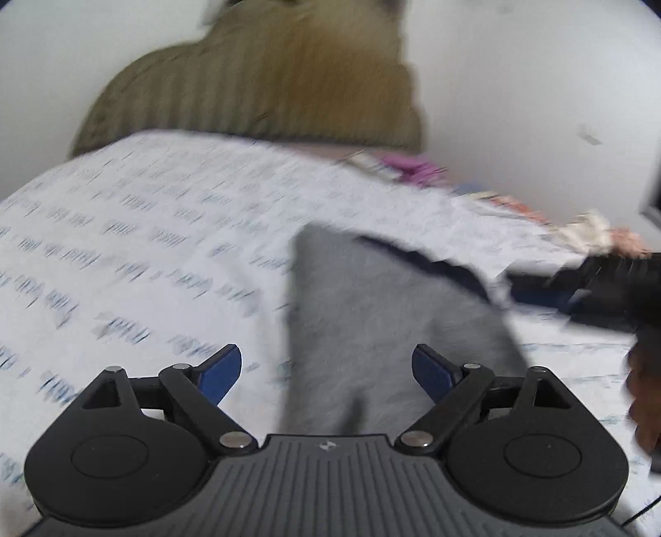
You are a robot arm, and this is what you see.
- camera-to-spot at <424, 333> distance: 22 cm
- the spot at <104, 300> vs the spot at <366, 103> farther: the spot at <366, 103>
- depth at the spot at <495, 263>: 49 cm
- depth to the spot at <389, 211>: 55 cm
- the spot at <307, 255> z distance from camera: 28 cm
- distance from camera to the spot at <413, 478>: 5 cm
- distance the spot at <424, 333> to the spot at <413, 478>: 18 cm
